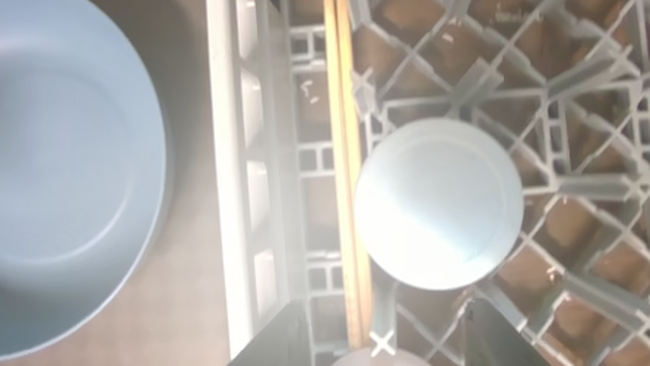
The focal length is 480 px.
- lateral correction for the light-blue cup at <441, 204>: Right: 0.9 inches.
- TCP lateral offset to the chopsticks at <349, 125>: Left: 0.6 inches.
